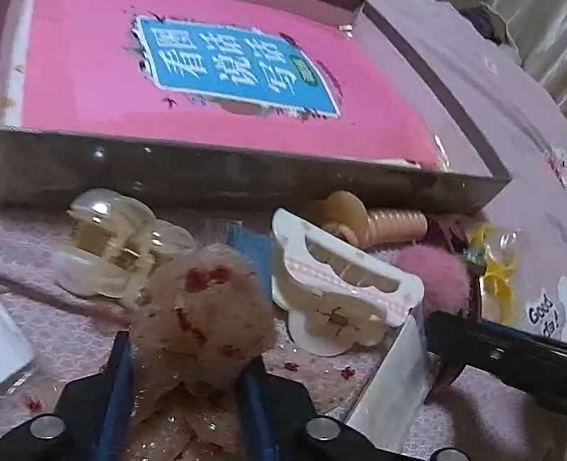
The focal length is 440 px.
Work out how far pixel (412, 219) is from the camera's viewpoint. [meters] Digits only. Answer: 0.227
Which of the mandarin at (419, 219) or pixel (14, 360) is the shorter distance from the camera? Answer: Not in the image
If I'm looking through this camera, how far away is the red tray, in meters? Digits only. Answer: Can't see any red tray
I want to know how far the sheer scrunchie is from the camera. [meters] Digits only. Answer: 0.103
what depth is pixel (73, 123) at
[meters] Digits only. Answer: 0.171
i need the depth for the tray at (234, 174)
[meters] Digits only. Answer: 0.162
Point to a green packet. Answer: Not visible
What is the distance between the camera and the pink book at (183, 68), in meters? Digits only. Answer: 0.227
